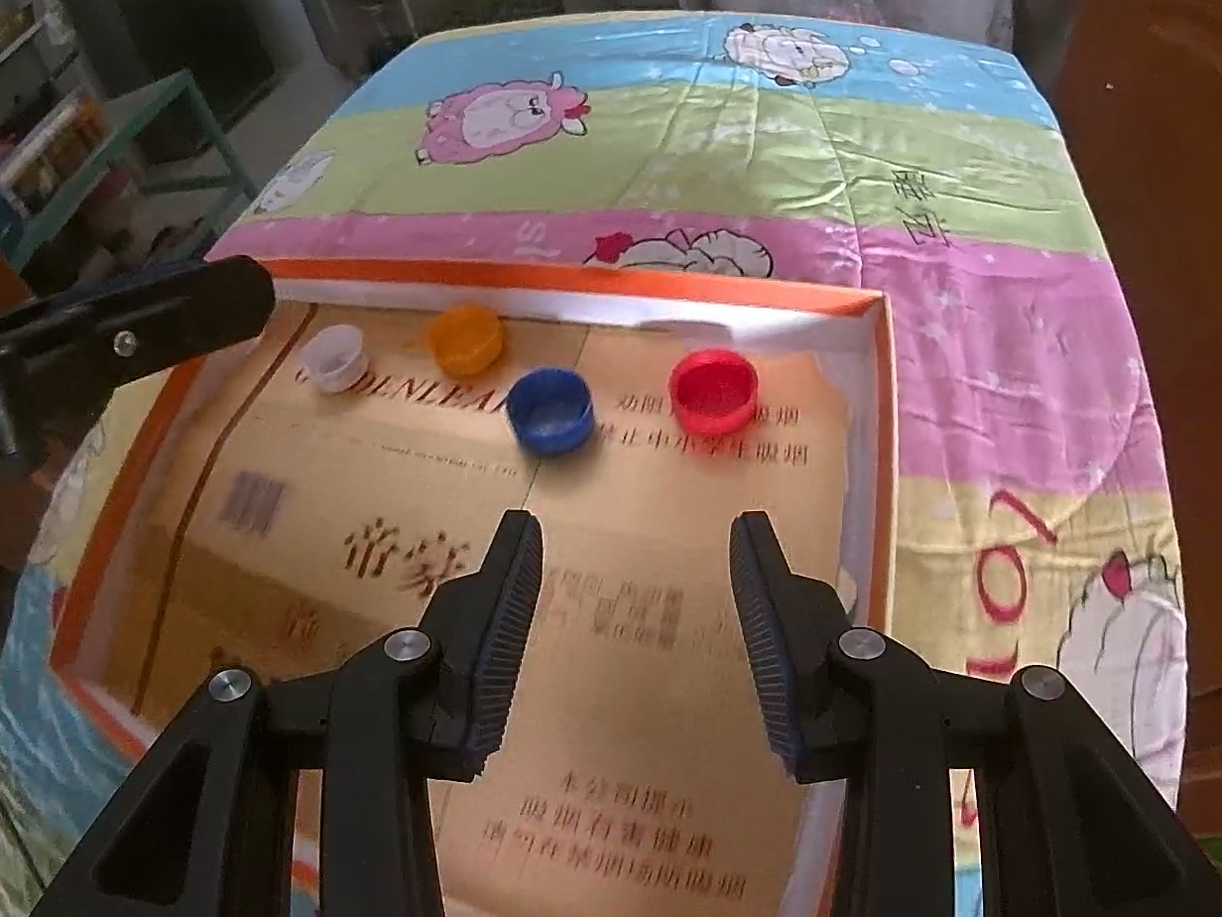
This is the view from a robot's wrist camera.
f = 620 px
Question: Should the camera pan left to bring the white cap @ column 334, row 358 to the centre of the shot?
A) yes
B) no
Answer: A) yes

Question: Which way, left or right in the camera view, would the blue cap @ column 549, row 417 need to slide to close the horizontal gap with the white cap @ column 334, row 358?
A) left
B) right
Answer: A) left

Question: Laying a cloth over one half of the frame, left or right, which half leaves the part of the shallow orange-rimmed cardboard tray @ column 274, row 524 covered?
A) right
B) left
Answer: B) left

